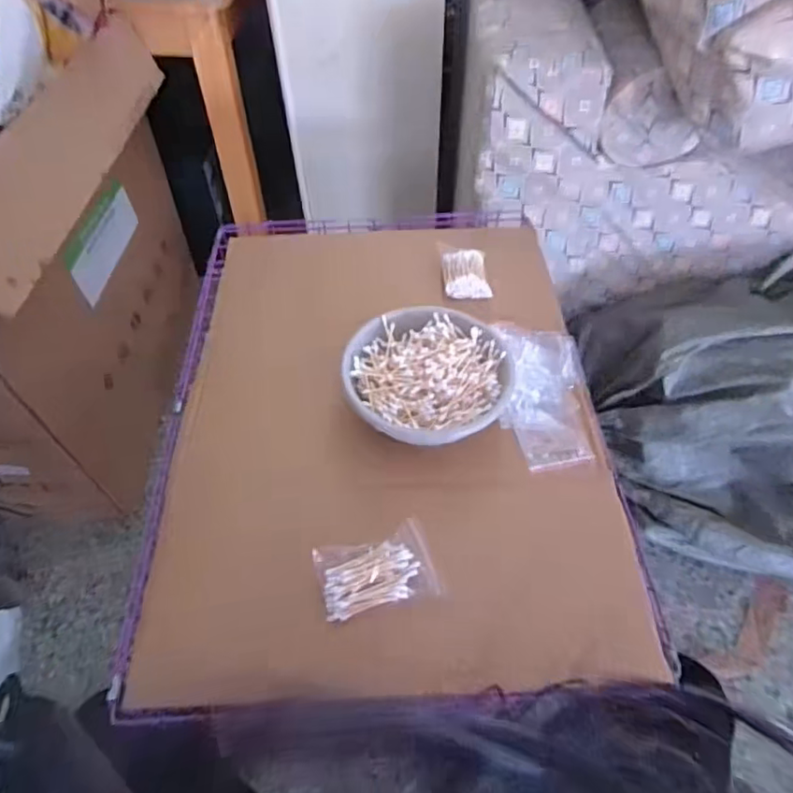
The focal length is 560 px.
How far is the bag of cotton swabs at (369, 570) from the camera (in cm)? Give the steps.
Edge pixels: (320, 587), (430, 556)
Real span ~ 10.9 cm
Span in pixels = sqrt((430 - 320)**2 + (587 - 556)**2) = 114 px
Depth = focal length * real span / span in pixels = 560 * 10.9 / 114 = 53.5 cm
